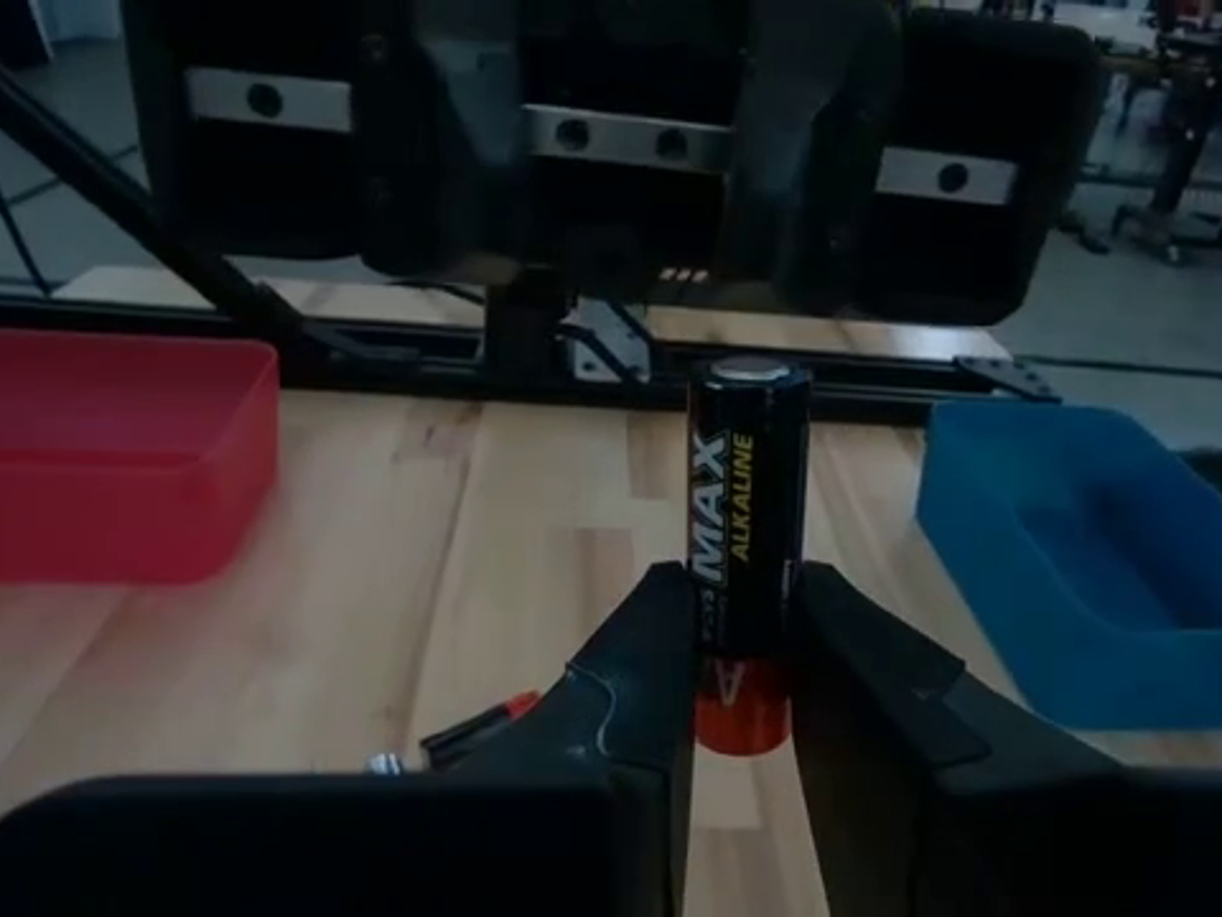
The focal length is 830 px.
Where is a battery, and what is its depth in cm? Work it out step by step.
Pixel: (752, 390)
Opposite edges: (688, 555), (800, 555)
Apparent span = 800 - 688 = 112 px
Real span ~ 1.2 cm
Depth = focal length * real span / apparent span = 830 * 1.2 / 112 = 8.9 cm
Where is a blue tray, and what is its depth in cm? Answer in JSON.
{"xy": [1136, 602], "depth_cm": 43.2}
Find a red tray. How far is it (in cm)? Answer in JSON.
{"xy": [105, 408], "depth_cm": 43.9}
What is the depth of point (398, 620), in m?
0.368
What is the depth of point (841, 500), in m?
0.487
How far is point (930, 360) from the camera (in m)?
0.622
